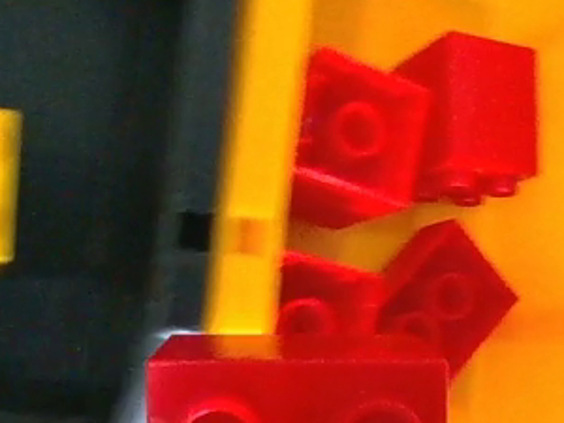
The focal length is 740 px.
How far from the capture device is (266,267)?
0.13 metres

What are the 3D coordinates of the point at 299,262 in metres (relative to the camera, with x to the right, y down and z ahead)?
(0.004, 0.012, 0.169)

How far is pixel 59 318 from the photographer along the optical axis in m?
0.19

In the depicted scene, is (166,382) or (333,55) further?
(333,55)

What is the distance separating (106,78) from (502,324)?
133 millimetres

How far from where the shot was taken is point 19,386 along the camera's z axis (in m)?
0.18

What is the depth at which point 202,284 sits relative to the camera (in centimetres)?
12.5

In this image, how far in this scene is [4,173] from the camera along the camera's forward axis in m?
0.15

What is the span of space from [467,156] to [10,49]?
0.408 ft

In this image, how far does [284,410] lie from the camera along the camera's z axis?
7.5 centimetres

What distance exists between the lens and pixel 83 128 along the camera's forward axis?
199mm

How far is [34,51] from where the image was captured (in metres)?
0.20

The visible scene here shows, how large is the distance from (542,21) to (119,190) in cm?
13.6

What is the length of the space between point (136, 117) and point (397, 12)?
9.2 cm

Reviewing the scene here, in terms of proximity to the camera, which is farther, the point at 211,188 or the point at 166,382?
the point at 211,188

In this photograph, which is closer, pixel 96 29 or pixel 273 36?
pixel 273 36

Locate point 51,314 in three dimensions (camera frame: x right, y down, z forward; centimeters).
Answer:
(-5.9, 2.7, 18.7)
